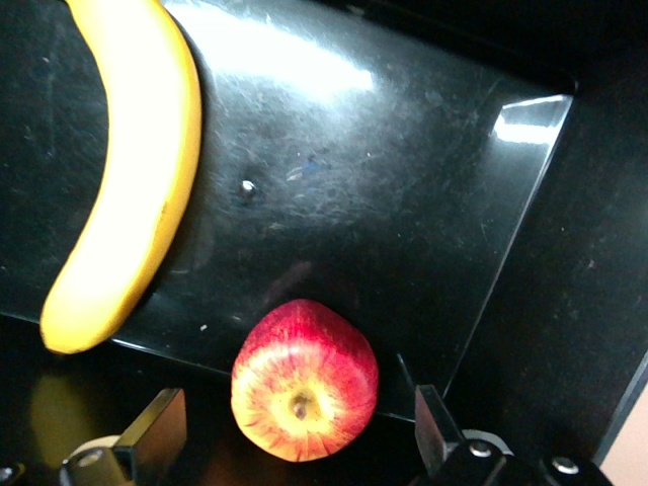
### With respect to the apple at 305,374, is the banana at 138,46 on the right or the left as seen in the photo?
left

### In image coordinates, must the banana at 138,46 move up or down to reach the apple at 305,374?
down

